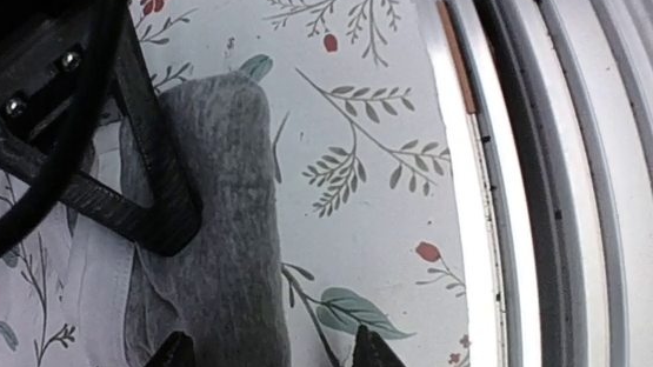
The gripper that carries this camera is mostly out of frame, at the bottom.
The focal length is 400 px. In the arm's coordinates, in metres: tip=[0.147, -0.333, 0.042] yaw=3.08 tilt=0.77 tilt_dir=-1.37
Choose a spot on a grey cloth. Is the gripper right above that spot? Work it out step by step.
Grey cloth: pixel (214, 293)
Going straight down, the gripper lands at: (302, 327)
Gap right in the picture: about -0.021 m
Gap up in the picture: about 0.014 m
Picture right, in the arm's axes = (cos(yaw), sin(yaw)) = (cos(3.08), sin(3.08)) = (-0.998, 0.062)
Picture up, in the arm's axes = (-sin(yaw), cos(yaw)) = (-0.062, -0.998)
Move = gap right * picture right + gap up * picture up = -0.021 * (-0.998, 0.062) + 0.014 * (-0.062, -0.998) = (0.020, -0.015) m
Goal = tip + move = (0.147, -0.333) + (0.020, -0.015) = (0.167, -0.348) m
Distance to move = sqrt(0.020^2 + (-0.015)^2) = 0.025 m
Lined up (within 0.02 m)? 0.025 >= 0.02, so no
